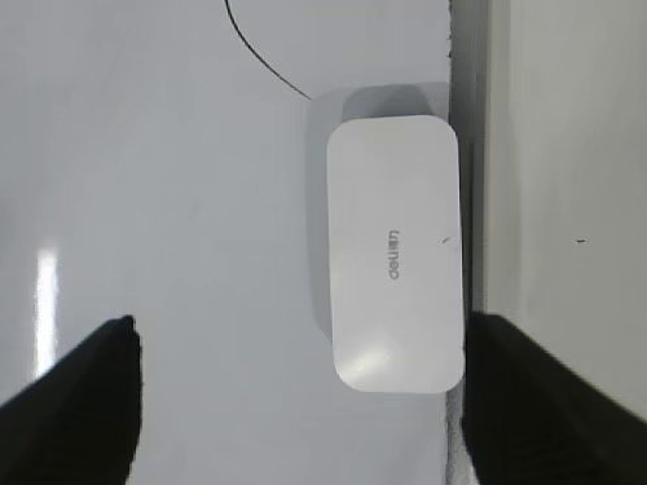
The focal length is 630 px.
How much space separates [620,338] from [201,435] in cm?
22.4

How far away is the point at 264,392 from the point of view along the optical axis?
1.131 feet

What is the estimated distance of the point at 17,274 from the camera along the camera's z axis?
1.197 ft

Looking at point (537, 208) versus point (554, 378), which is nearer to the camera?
point (554, 378)

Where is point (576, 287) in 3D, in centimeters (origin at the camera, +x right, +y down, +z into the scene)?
(12.6, 2.2, 32.3)

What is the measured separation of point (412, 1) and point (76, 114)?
0.193 m

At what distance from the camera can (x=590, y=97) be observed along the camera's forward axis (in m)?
0.317

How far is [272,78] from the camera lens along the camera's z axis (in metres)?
0.335

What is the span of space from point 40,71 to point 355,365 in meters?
0.240

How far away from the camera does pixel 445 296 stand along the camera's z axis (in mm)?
315

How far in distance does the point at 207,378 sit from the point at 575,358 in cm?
19.2

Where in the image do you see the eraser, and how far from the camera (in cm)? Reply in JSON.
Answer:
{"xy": [395, 254], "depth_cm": 31.9}

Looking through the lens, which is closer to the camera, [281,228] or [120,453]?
[120,453]

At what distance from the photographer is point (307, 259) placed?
33.8cm

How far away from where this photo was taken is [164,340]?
352mm

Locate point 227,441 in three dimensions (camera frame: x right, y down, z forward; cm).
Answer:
(-5.3, 10.9, 34.9)

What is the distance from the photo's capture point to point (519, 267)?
32.6 centimetres
